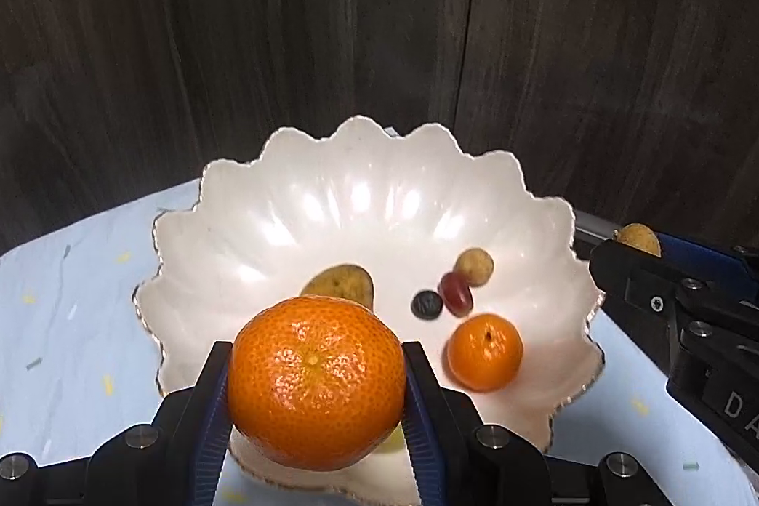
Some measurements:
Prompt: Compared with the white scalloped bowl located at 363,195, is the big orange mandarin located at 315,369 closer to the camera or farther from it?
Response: Closer

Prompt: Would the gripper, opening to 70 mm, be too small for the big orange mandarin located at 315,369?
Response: No

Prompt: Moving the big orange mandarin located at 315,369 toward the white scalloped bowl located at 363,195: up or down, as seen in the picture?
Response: Up

